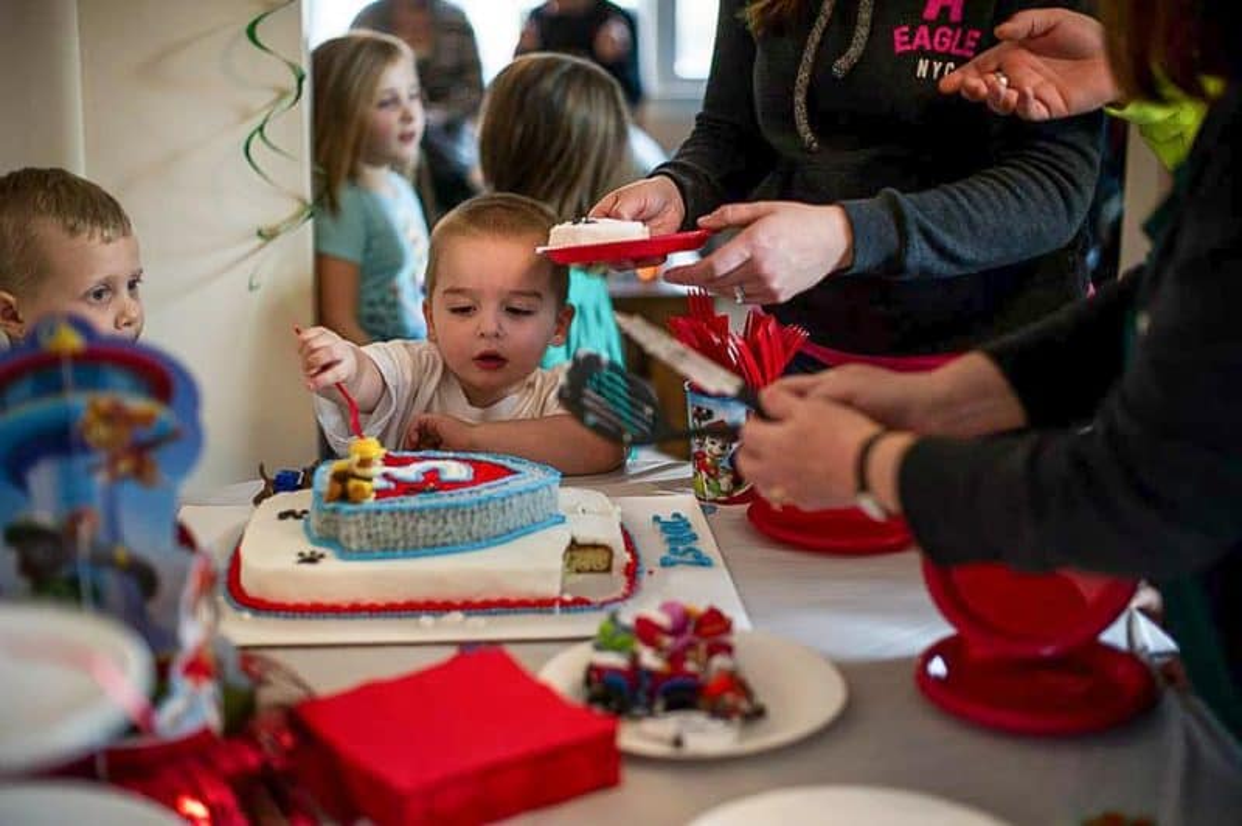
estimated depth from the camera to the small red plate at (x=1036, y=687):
5.3 ft
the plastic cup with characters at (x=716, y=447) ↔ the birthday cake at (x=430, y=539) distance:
1.4 ft
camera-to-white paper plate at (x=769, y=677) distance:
5.4 ft
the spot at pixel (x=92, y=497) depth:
4.5 ft
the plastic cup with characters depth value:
7.1 ft
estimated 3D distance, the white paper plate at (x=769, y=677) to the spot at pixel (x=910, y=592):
0.9 ft
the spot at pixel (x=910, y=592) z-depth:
6.1 ft
